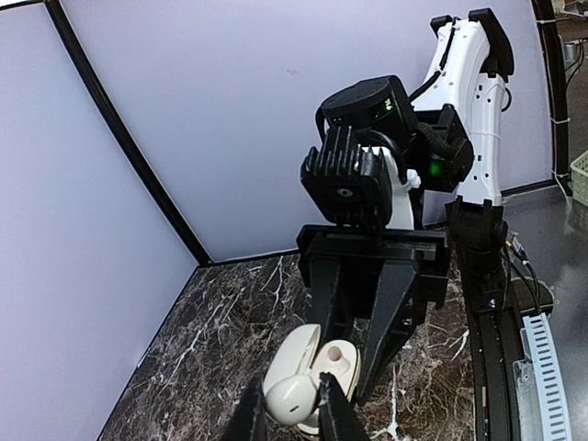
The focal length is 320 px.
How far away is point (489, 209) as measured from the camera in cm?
38.1

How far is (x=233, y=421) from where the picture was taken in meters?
0.066

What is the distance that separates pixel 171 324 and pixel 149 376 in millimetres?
157

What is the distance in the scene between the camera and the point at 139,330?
725mm

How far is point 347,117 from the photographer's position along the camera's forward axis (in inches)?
8.23

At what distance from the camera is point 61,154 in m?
0.616

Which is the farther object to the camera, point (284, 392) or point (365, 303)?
point (365, 303)

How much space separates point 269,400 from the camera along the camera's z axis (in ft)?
0.275

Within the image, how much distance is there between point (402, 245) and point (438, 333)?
33.8 centimetres

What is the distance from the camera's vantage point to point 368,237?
7.46 inches

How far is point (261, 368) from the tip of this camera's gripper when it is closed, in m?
0.484

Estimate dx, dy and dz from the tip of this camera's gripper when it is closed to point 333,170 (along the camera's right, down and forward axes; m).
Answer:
(0.017, -0.075, 0.032)

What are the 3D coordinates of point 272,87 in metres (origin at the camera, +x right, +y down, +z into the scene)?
(-0.029, -0.280, 0.620)

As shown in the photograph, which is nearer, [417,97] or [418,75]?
[417,97]

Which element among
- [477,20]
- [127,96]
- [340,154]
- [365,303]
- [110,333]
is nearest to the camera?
[340,154]

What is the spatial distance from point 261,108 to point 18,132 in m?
0.572

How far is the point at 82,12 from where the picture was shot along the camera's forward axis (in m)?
0.591

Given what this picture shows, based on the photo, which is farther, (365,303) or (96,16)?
(96,16)

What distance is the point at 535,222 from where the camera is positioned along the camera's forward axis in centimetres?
48.7

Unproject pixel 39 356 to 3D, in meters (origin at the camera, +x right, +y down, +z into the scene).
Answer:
(-0.515, 0.279, 0.473)

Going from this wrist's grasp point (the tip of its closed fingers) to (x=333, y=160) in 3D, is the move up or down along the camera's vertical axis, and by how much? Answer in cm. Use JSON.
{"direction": "up", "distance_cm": 7.9}

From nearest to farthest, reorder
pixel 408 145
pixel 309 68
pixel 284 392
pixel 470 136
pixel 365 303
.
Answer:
pixel 284 392
pixel 365 303
pixel 408 145
pixel 470 136
pixel 309 68

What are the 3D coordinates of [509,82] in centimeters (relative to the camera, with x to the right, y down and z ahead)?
(43.7, -27.3, 46.9)

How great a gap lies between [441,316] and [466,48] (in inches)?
15.56

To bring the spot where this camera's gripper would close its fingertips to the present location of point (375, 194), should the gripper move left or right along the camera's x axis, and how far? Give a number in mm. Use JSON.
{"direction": "right", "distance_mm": 36}

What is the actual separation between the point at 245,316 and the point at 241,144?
0.394 meters

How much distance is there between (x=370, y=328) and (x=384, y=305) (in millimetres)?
14
